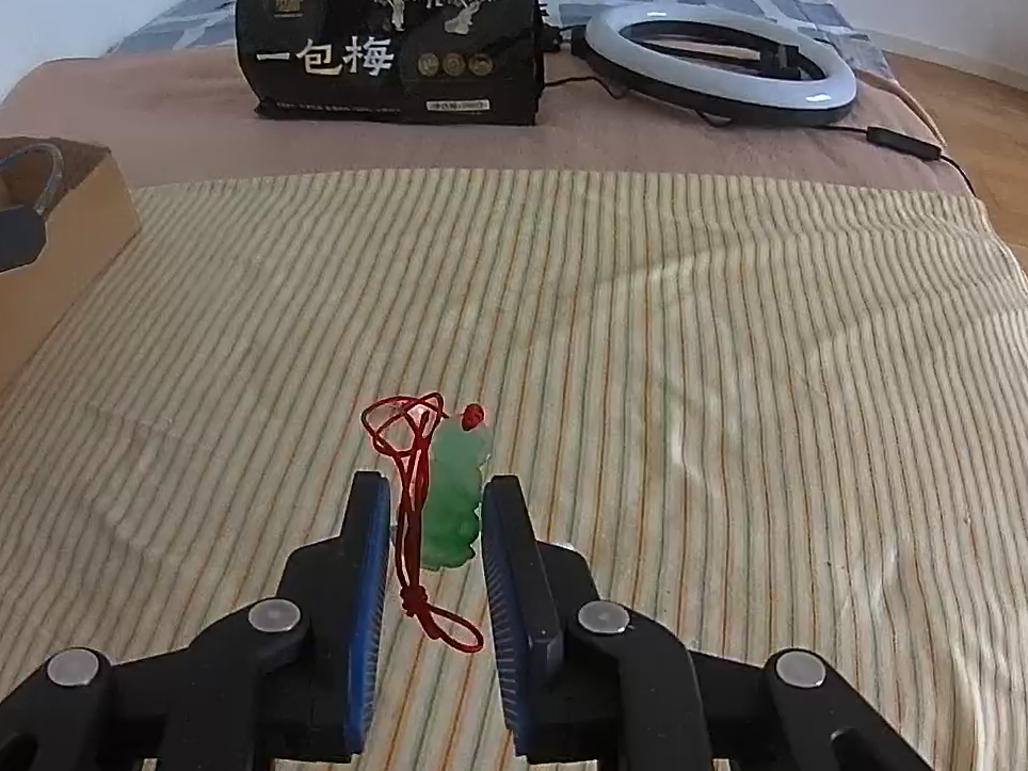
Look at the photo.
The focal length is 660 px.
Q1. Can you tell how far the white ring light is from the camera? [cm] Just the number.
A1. 43.7

